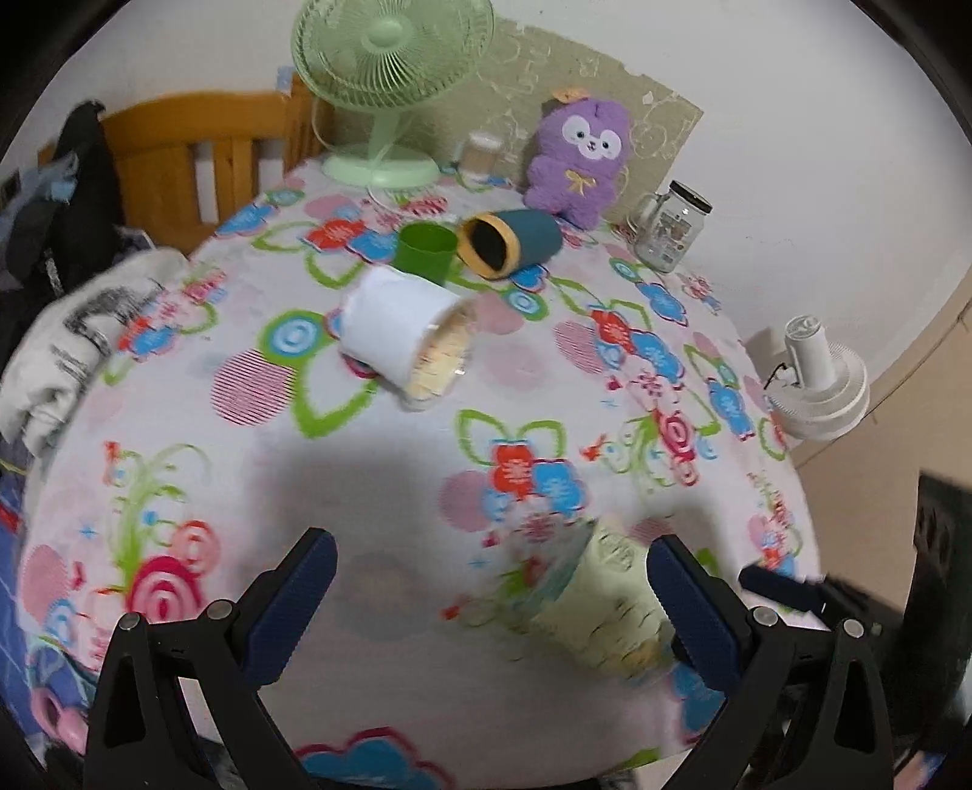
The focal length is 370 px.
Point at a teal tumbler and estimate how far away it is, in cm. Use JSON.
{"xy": [511, 240], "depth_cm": 30.5}
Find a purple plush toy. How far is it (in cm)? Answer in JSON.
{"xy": [578, 158], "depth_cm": 41.8}
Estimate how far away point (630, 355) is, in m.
0.346
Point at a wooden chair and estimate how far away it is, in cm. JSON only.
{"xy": [224, 167], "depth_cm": 43.0}
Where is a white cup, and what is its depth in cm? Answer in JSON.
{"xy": [401, 335], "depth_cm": 19.2}
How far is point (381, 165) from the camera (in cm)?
39.8
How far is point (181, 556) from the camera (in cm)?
13.8
